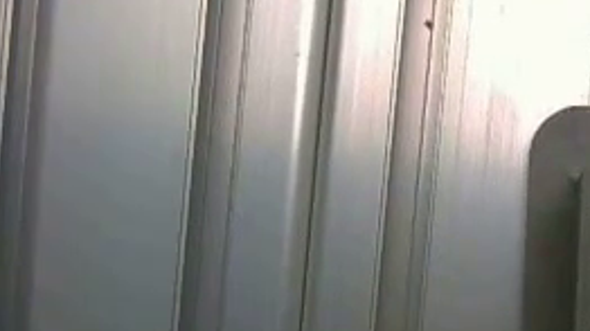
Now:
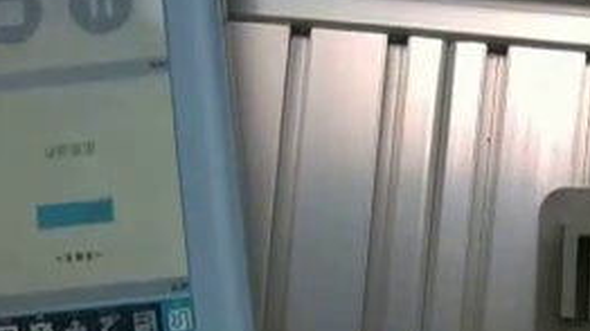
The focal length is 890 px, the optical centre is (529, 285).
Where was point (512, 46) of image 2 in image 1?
out of view
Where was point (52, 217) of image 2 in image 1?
out of view
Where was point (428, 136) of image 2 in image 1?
[307, 8]
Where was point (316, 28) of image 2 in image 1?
out of view
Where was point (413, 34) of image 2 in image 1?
out of view
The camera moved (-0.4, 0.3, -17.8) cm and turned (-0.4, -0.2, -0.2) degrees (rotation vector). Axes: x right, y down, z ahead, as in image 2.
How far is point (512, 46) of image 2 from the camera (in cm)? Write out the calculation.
In image 1: out of view, so can't triangulate
Depth: about 35.6 cm
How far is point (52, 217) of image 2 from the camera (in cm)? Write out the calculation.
In image 1: out of view, so can't triangulate
Depth: about 32.5 cm
